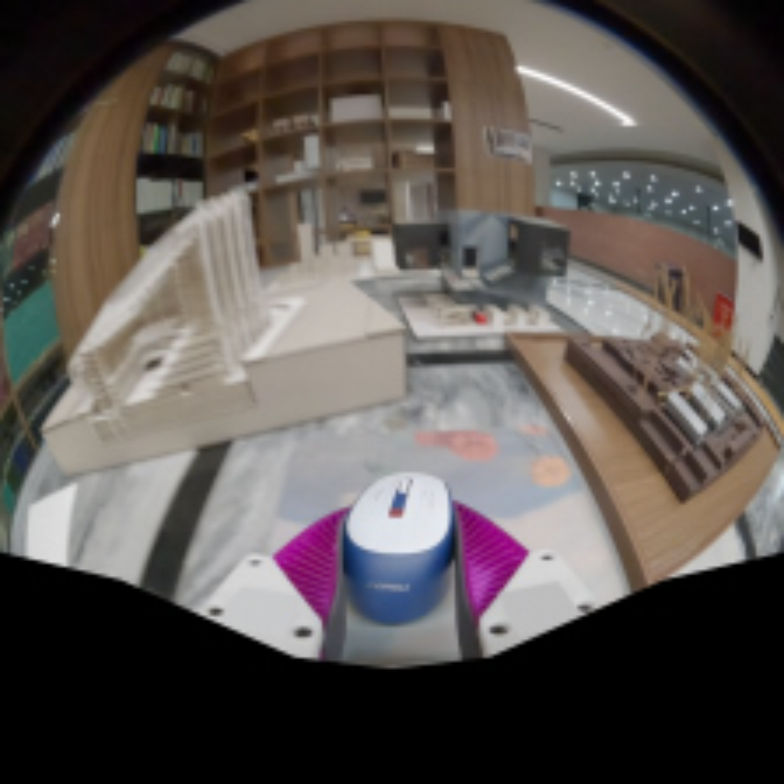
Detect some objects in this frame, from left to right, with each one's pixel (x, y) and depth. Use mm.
white architectural model: [187, 320], 323 mm
white site model: [190, 348], 246 mm
wooden display base: [341, 351], 302 mm
black monitor: [411, 243], 535 mm
black monitor: [540, 250], 429 mm

